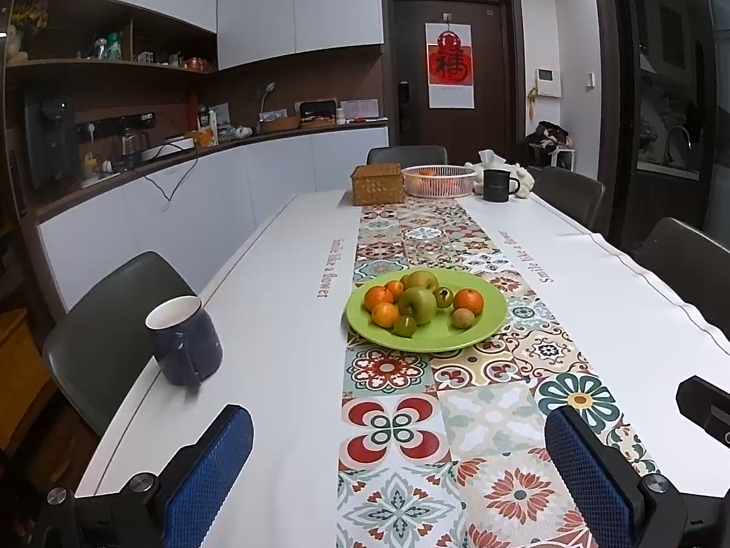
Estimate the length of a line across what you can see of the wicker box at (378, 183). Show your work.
Physical span: about 15.1 cm
Edges: (352, 185), (402, 182)
Span in pixels = sqrt((402 - 352)^2 + (185 - 182)^2) = 50 px
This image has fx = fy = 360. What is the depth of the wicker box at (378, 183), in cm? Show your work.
Distance from the camera = focal length * physical span / span in pixels = 360 * 15.1 / 50 = 108.7 cm
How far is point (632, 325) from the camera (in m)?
0.447
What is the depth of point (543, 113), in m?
2.120
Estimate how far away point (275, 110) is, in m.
2.016
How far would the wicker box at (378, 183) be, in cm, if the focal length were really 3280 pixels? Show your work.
Distance from the camera = focal length * physical span / span in pixels = 3280 * 15.1 / 50 = 990.6 cm
